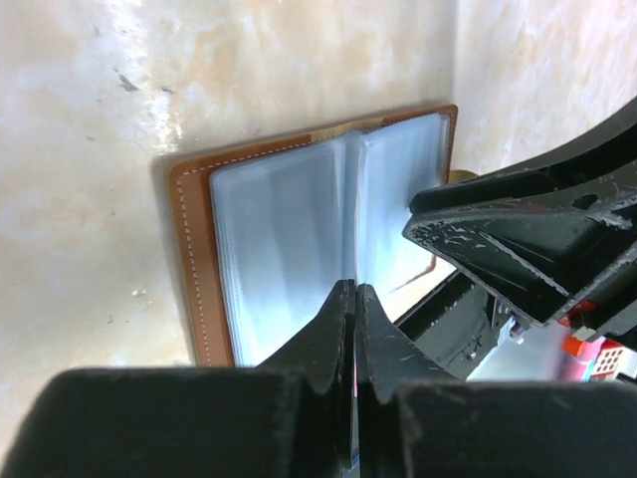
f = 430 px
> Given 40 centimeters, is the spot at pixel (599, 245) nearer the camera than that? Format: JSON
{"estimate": true}
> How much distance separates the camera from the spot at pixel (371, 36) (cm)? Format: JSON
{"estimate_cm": 17.7}
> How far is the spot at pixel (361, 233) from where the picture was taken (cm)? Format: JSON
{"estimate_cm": 20.8}
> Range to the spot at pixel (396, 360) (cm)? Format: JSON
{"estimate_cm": 8.0}
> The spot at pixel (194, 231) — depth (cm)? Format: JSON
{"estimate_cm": 15.1}
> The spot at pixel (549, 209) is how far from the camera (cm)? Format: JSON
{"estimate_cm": 16.6}
